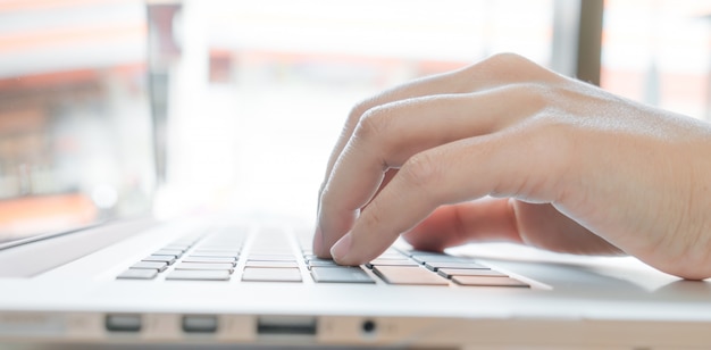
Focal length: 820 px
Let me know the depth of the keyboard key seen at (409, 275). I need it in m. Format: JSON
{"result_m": 0.212}
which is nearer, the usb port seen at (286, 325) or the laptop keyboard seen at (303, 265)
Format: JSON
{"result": "usb port"}
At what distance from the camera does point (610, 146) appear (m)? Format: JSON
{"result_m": 0.225}
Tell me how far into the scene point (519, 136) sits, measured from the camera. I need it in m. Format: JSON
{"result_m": 0.220}
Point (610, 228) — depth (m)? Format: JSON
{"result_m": 0.229}
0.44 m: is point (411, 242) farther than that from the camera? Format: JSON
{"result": false}
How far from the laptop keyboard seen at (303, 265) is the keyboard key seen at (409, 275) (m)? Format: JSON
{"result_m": 0.036}
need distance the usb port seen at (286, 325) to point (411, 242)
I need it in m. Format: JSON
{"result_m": 0.147}
